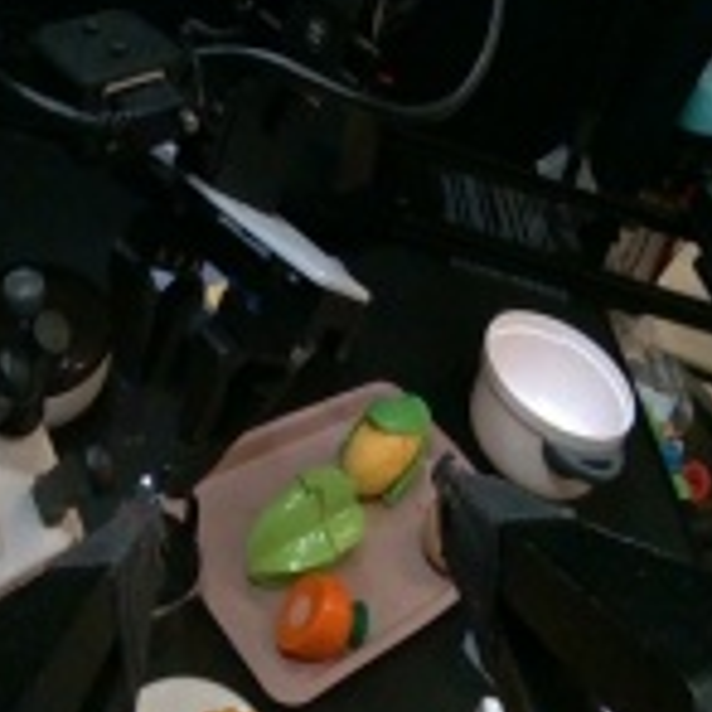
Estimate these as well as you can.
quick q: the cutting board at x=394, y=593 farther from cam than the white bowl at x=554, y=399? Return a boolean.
false

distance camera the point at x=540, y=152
That's 32.6 in.

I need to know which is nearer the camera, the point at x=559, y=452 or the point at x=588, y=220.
Should be the point at x=559, y=452.

